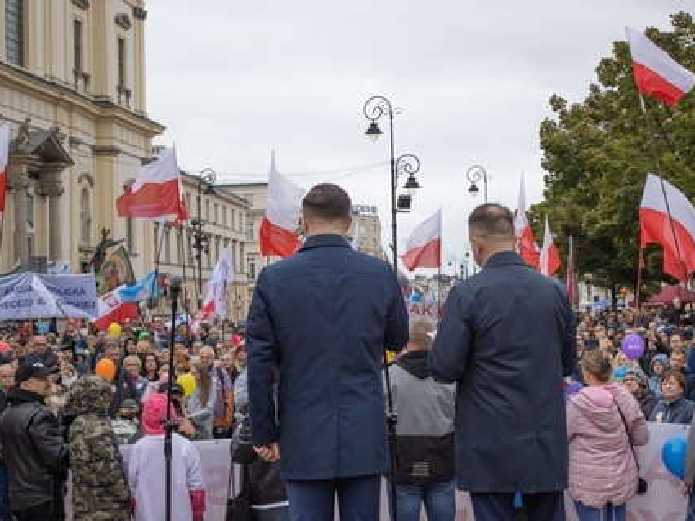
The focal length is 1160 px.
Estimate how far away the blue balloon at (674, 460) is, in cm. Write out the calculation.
Opposite edges: (682, 436), (678, 478)
Physical size ~ 33.8 cm
Size in pixels = sqrt((682 - 678)**2 + (478 - 436)**2) = 42 px
Depth = focal length * physical size / size in pixels = 1160 * 33.8 / 42 = 933.5 cm
